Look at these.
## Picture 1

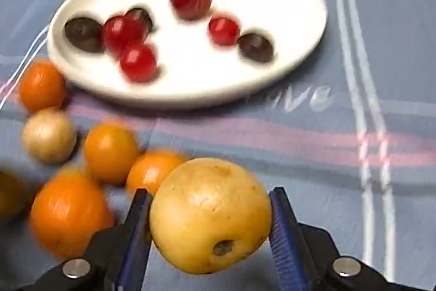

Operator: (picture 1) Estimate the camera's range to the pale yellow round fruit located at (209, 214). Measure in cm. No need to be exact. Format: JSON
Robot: {"result_cm": 10}
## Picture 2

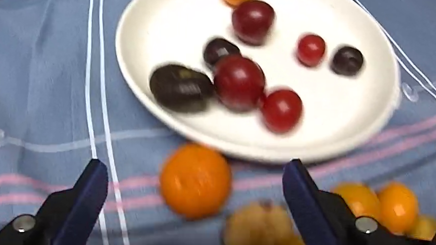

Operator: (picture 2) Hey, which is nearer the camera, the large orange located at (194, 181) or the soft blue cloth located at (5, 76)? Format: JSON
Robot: {"result": "large orange"}
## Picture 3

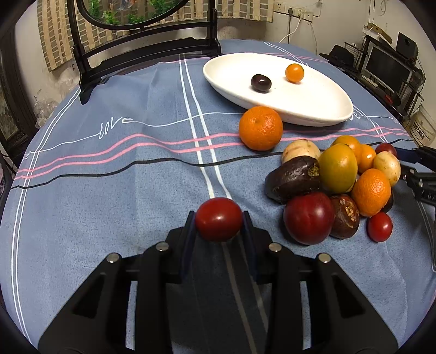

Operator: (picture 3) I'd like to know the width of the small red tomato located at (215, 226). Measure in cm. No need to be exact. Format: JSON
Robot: {"result_cm": 3}
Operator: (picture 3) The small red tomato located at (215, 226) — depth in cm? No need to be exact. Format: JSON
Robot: {"result_cm": 10}
